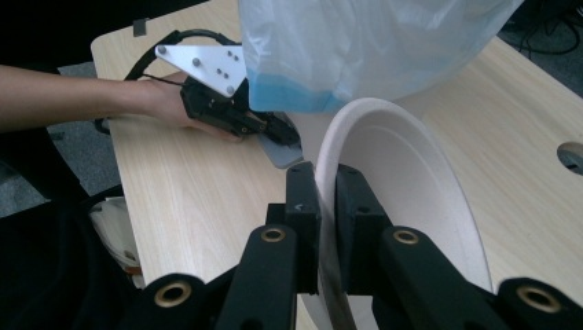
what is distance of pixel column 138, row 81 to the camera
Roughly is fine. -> Pixel column 138, row 81 sits about 33cm away.
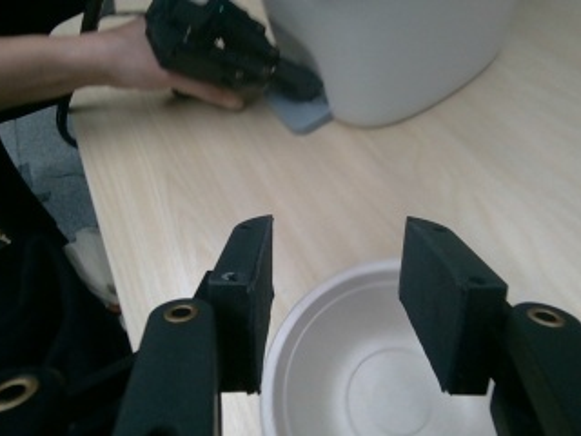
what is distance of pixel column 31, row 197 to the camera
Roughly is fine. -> Pixel column 31, row 197 sits about 55cm away.
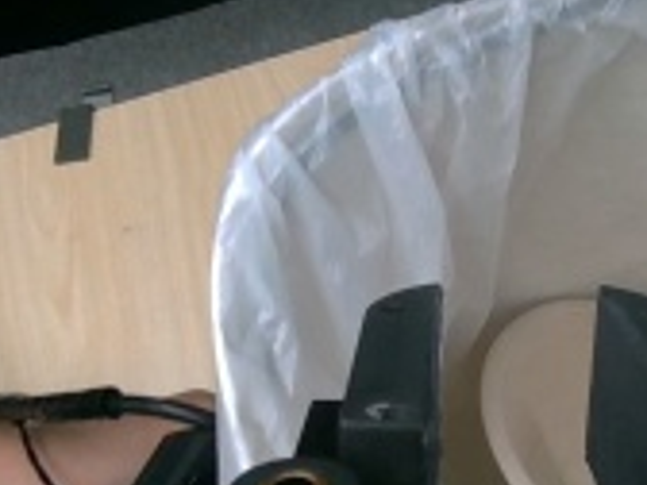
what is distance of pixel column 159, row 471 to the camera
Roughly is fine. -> Pixel column 159, row 471 sits about 28cm away.
